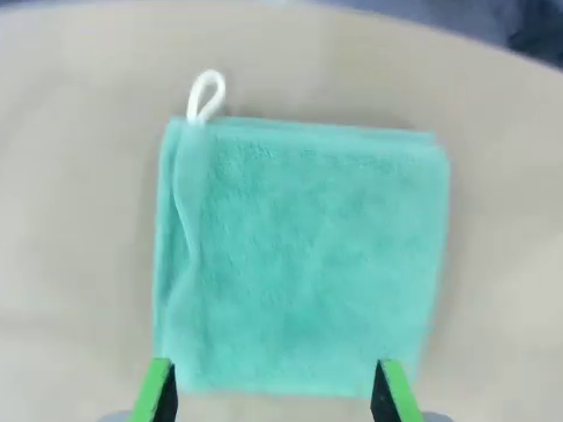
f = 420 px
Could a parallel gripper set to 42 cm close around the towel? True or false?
true
